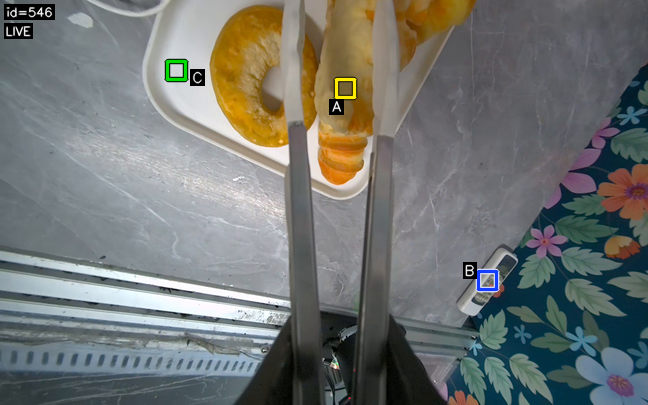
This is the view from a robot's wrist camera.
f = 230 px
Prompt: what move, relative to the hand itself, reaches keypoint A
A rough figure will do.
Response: right by 0 in, up by 3 in, forward by 4 in

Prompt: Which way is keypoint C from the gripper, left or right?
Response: left

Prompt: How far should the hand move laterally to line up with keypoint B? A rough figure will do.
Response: right by 11 in

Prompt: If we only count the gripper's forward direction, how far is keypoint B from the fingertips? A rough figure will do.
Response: 9 in

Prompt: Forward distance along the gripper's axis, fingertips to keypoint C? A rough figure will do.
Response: 6 in

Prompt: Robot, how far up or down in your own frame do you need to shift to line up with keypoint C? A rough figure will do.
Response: up by 4 in

